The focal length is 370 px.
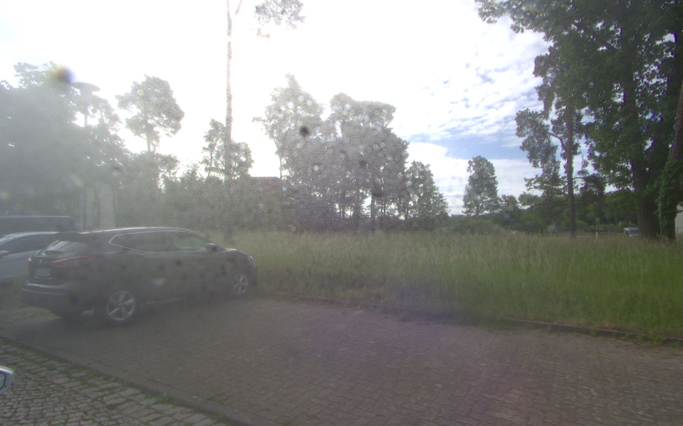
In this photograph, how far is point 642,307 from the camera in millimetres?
5653

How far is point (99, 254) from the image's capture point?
5.96 metres

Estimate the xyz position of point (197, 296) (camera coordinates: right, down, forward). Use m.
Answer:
(-3.36, 1.87, 8.72)

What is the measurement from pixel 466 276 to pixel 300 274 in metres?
3.90

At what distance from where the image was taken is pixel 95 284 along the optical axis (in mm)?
5824

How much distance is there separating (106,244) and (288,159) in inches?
1886

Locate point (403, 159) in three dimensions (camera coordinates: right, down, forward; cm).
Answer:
(848, -701, 5105)

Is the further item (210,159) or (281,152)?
(210,159)

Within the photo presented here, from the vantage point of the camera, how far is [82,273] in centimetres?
576

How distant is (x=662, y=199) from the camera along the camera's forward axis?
19.6 m

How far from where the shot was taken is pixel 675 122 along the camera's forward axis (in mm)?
19493

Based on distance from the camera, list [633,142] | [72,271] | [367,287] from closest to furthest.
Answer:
[72,271]
[367,287]
[633,142]

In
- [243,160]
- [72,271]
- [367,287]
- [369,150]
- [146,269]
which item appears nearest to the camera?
[72,271]

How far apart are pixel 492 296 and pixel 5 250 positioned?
39.2ft

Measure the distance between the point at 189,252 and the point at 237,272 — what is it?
1293mm

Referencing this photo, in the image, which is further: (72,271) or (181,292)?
(181,292)

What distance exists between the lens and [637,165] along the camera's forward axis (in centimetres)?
2391

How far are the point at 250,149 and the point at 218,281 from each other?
66202 millimetres

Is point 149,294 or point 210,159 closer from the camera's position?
point 149,294

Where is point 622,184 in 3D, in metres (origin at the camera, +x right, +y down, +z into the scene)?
(17.84, -1.71, 23.60)

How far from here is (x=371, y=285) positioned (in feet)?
28.4

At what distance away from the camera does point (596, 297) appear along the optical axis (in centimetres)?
618

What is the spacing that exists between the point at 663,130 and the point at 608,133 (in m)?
3.11
